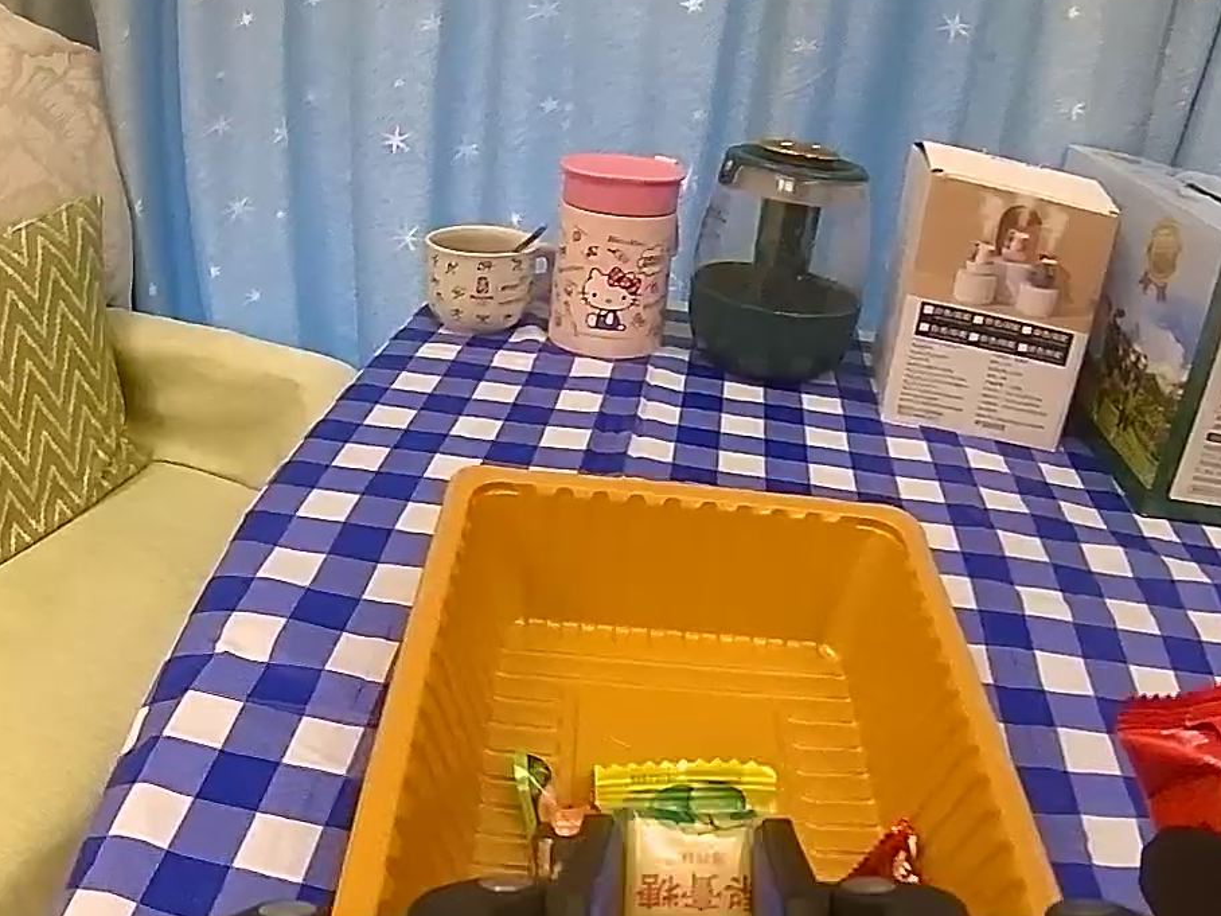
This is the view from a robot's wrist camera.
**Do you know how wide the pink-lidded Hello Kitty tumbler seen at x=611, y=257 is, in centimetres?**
8.0 centimetres

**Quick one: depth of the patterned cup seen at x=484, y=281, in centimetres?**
69.6 centimetres

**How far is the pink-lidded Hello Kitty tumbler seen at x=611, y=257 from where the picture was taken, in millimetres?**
680 millimetres

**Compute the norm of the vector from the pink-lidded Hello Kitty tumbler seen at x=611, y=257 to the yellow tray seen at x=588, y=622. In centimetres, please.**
33.1 centimetres

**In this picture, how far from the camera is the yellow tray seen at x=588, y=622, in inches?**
18.2 inches

